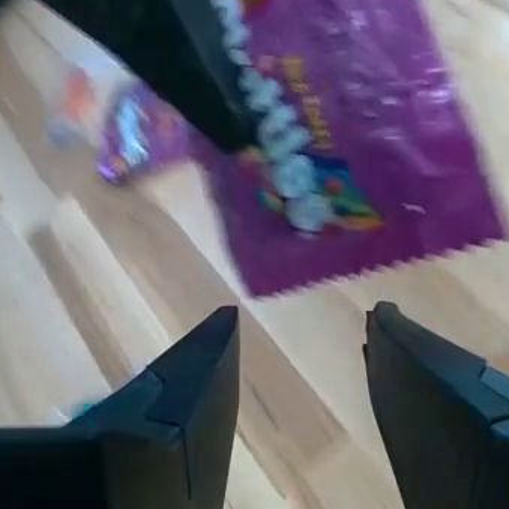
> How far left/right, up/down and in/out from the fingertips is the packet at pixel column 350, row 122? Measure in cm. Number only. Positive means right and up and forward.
0.9, 4.3, 1.1
